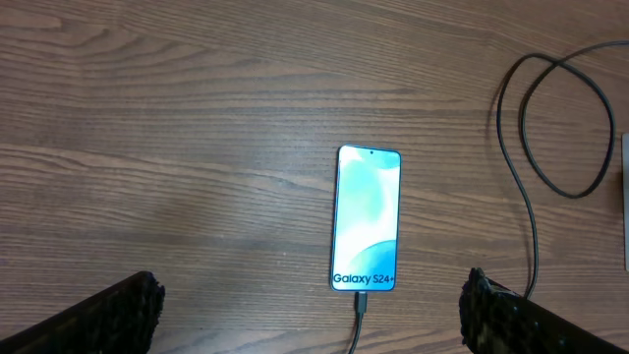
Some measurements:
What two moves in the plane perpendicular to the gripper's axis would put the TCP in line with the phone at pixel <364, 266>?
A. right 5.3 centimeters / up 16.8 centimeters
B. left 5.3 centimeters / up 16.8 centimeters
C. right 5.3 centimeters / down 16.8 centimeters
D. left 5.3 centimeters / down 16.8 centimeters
C. right 5.3 centimeters / down 16.8 centimeters
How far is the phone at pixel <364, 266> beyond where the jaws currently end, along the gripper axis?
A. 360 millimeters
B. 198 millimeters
B. 198 millimeters
